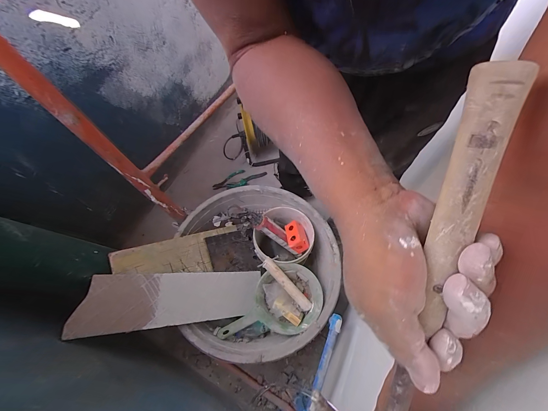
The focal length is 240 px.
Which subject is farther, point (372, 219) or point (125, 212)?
point (125, 212)

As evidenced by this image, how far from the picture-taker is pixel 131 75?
0.786 meters

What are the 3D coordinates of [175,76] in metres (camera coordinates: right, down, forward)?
(-0.382, -0.502, 0.951)

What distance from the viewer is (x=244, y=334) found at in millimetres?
785

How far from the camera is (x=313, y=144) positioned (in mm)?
192

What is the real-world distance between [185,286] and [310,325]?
1.303 feet

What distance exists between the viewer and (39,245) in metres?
0.584

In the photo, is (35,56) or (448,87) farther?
(35,56)

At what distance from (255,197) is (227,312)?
441 millimetres

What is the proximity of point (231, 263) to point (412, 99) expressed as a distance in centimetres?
70.4

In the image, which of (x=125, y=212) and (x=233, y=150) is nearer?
(x=125, y=212)

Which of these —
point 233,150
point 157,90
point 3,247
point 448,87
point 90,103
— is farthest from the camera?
point 233,150

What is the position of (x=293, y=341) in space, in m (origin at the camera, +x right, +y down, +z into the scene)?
(0.055, 0.396, 0.710)

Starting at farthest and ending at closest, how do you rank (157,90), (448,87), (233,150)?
1. (233,150)
2. (157,90)
3. (448,87)

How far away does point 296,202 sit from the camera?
885mm

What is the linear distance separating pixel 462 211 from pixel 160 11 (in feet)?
3.326

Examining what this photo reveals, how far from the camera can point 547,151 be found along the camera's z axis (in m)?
0.131

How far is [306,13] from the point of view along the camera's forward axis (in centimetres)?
23.3

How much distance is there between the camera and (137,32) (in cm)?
74.2

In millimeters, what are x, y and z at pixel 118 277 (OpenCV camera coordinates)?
(-431, 200, 679)

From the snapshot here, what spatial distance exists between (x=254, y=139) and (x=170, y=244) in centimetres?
57.1

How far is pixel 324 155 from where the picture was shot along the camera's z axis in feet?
0.607

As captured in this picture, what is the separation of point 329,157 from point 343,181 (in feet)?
0.077
